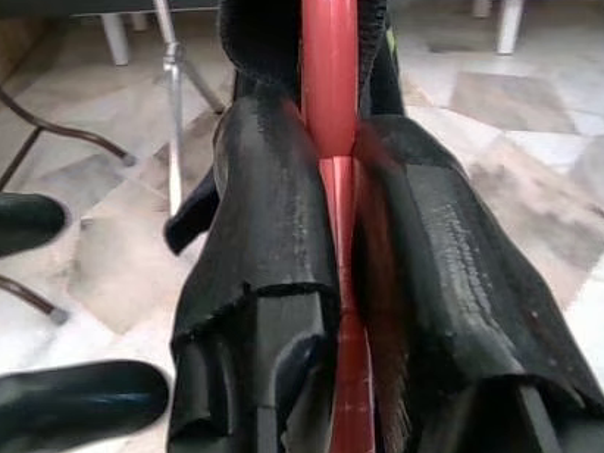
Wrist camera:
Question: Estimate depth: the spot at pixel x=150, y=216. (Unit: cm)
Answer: 125.9

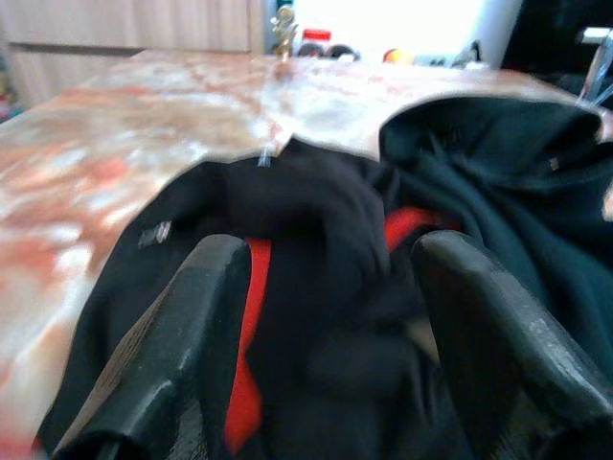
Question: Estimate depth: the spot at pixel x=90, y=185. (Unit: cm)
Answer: 30.1

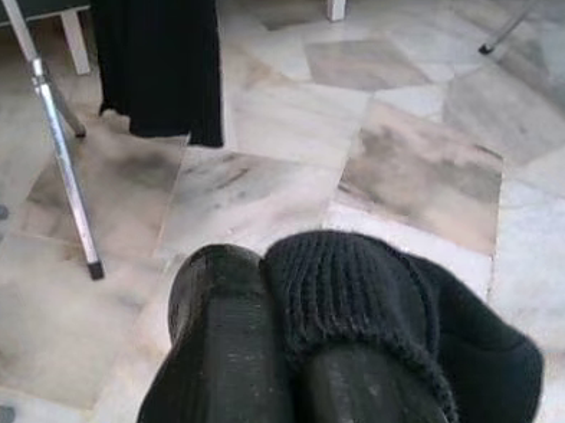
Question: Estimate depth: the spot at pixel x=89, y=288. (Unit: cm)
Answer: 100.8

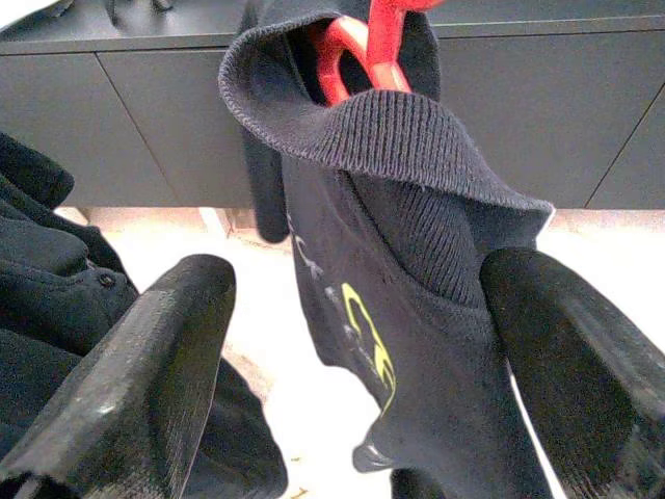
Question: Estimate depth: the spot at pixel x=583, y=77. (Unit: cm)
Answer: 53.0

